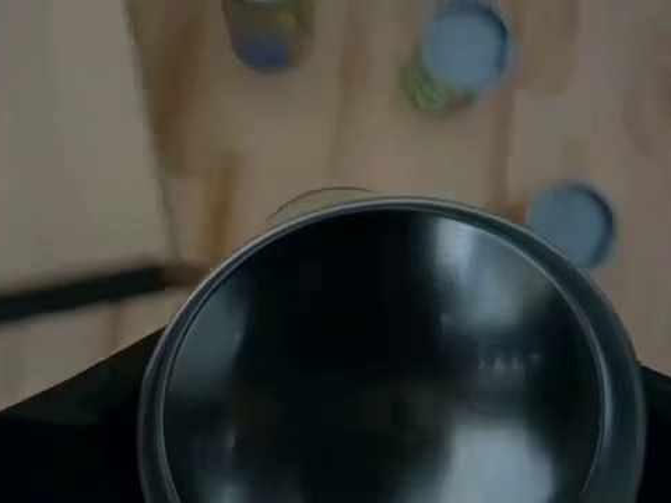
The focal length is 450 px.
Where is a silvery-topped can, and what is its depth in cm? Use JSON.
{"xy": [463, 57], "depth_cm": 30.5}
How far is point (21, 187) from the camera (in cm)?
19.0
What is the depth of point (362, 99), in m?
0.354
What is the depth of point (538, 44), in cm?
36.5
